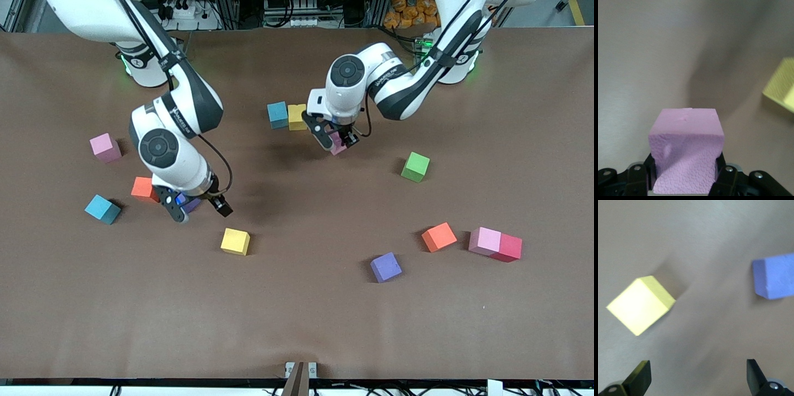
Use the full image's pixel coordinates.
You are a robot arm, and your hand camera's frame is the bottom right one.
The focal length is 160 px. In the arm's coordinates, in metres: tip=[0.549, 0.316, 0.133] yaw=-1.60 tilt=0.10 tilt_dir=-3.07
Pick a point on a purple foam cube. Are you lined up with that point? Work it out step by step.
Purple foam cube: pixel (781, 275)
Going straight down, the gripper lands at: (702, 318)
Gap right in the picture ≈ 0.116 m
Gap up in the picture ≈ 0.079 m
Picture right, in the arm's axes = (cos(yaw), sin(yaw)) = (cos(-1.60), sin(-1.60)) = (-0.029, -1.000)
Picture up, in the arm's axes = (-sin(yaw), cos(yaw)) = (1.000, -0.029)
Move = gap right × picture right + gap up × picture up = 0.116 × (-0.029, -1.000) + 0.079 × (1.000, -0.029) = (0.076, -0.118) m
Goal = tip + move = (0.549, 0.316) + (0.076, -0.118) = (0.625, 0.198) m
Length of the move = √(0.076² + (-0.118)²) = 0.140 m
Lined up (within 0.02 m)? 0.140 ≥ 0.02, so no
